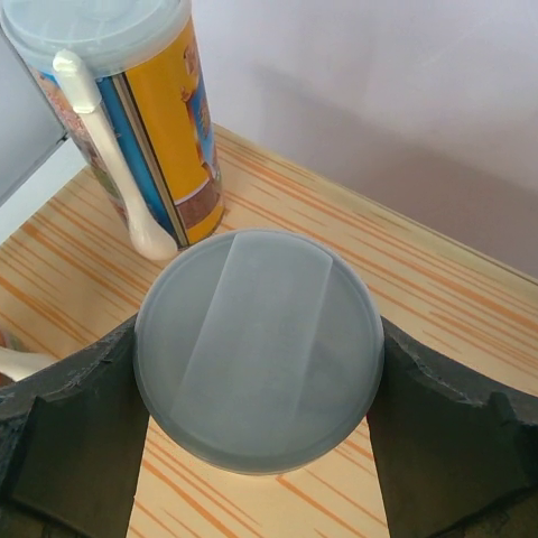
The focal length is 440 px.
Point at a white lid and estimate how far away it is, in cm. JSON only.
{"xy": [116, 34], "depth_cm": 14.0}
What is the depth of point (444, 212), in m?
0.486
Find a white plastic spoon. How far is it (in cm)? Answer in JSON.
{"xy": [152, 241], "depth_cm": 23.3}
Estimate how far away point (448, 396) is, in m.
0.078
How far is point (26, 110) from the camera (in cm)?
71.8
